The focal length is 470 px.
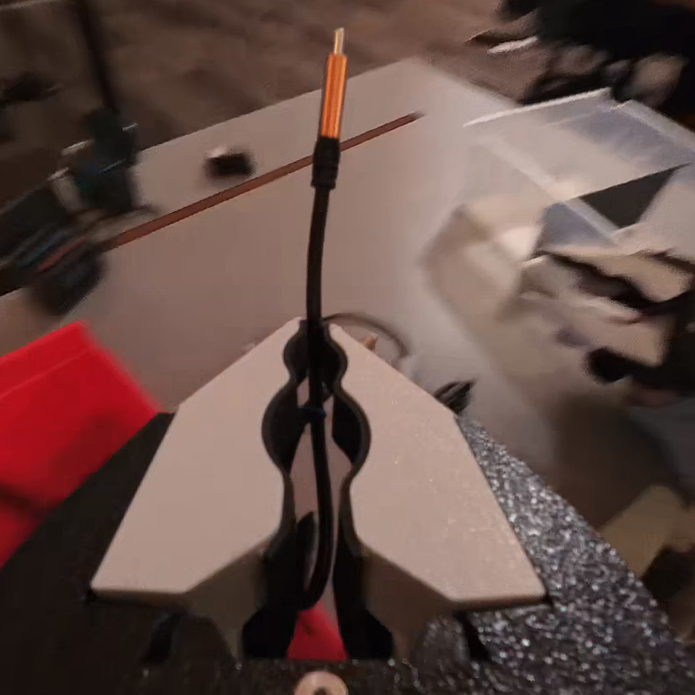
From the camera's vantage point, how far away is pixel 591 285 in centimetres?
39.2

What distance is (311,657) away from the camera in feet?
0.836

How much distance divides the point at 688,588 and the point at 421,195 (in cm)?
50.5

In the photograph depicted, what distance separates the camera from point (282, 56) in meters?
2.719

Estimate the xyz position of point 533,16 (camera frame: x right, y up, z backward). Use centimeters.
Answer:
(72.9, 130.4, -202.2)

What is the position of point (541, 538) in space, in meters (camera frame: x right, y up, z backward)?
(0.029, -0.029, -0.072)

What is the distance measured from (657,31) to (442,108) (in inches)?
59.42

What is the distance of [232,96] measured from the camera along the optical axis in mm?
2376

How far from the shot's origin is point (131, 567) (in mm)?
63

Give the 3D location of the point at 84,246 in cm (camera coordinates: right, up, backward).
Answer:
(-26.8, 10.1, -46.8)

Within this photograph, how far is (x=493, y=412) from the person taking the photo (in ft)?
1.431

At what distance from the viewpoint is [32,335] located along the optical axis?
44.9 centimetres

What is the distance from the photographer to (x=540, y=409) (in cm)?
44.3

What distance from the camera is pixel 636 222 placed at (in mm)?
630

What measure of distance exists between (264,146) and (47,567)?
72.7cm

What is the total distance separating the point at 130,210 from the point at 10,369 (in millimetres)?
334
